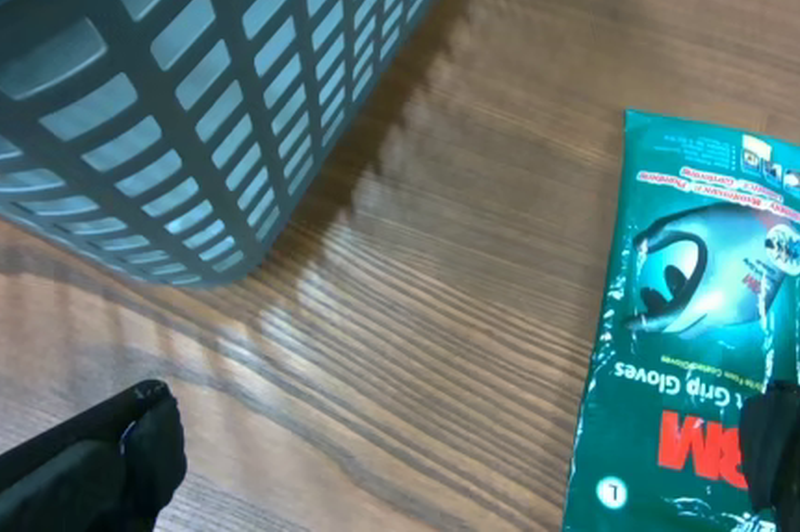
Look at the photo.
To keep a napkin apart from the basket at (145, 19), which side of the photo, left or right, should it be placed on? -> right
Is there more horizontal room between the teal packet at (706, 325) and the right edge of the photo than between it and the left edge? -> no
